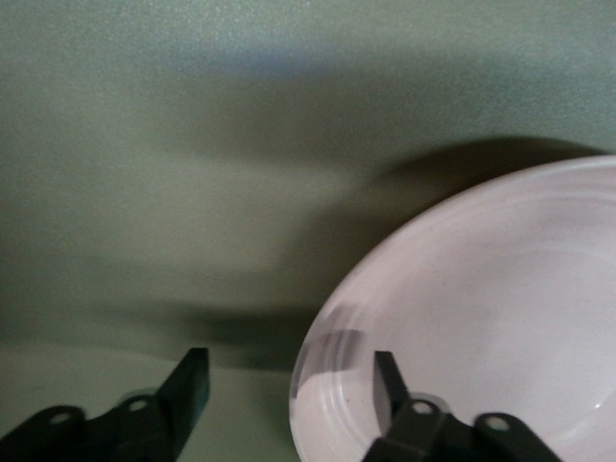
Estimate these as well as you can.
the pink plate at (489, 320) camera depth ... 15.3 cm
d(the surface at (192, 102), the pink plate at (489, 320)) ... 13.8 cm
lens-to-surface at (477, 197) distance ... 12.2 cm
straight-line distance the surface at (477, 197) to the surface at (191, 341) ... 12.6 cm
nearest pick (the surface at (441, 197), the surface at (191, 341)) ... The surface at (441, 197)
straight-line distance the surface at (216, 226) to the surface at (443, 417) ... 9.8 cm
